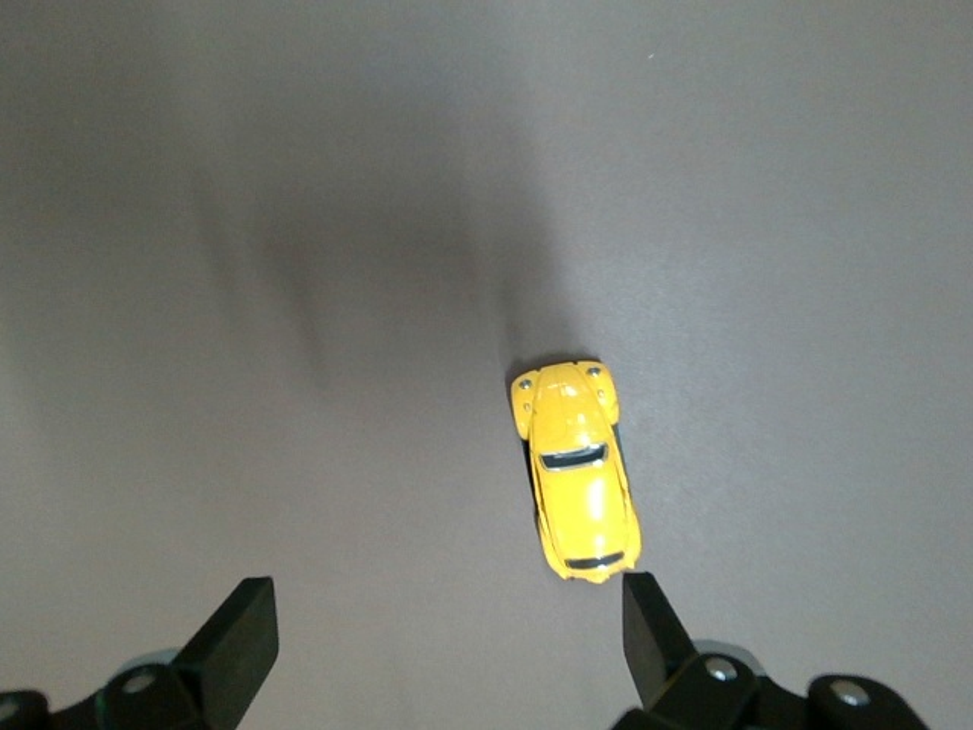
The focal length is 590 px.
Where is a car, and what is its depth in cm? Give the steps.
Pixel: (576, 469)
Opposite edges: (556, 364), (602, 581)
Apparent size = √((602 - 556)² + (581 - 364)²) = 222 px
True size ≈ 10.1 cm
Distance from the camera = focal length × true size / apparent size = 590 × 10.1 / 222 = 26.8 cm
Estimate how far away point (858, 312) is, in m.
0.260
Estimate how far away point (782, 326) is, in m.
0.265
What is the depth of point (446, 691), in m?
0.309
